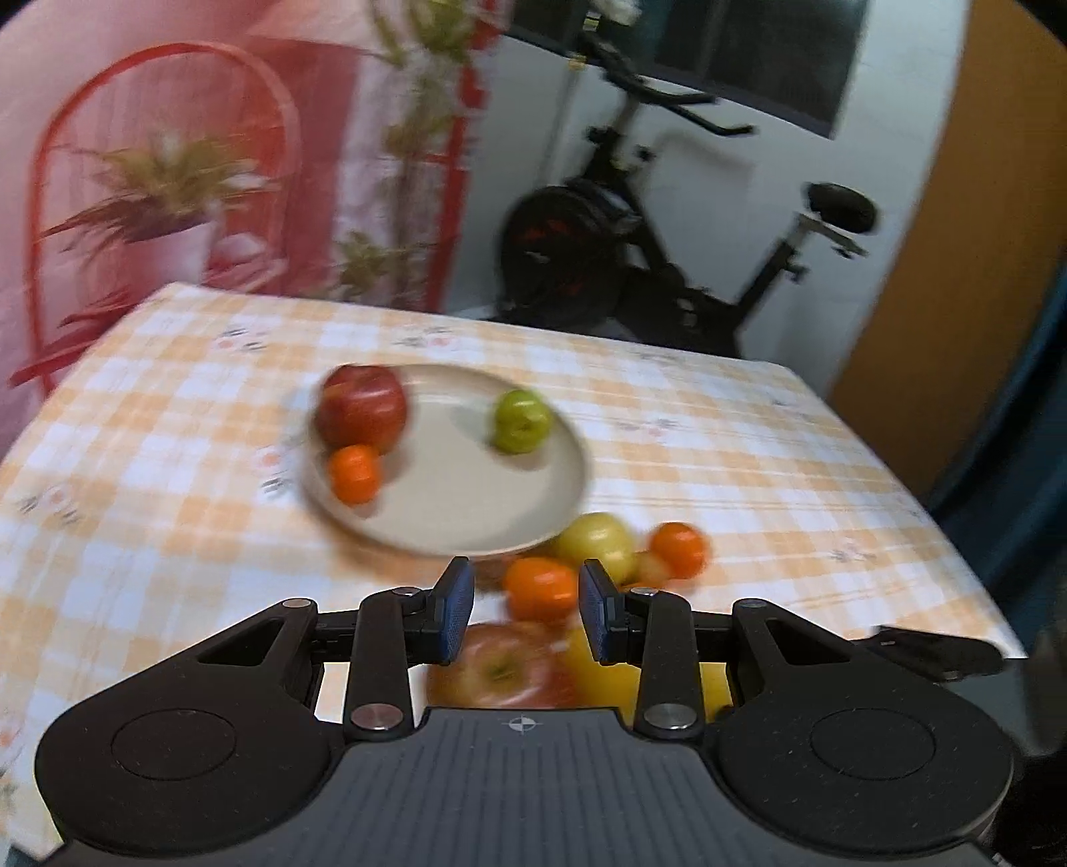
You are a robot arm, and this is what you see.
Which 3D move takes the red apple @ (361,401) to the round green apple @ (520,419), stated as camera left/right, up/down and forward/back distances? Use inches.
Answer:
3.7 to the right, 0.3 down, 2.2 forward
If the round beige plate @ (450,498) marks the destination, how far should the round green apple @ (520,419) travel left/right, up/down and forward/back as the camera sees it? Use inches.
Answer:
1.8 to the left, 2.0 down, 1.0 back
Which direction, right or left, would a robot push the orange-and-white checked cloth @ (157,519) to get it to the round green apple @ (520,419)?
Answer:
right
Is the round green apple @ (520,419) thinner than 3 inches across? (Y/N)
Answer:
Y
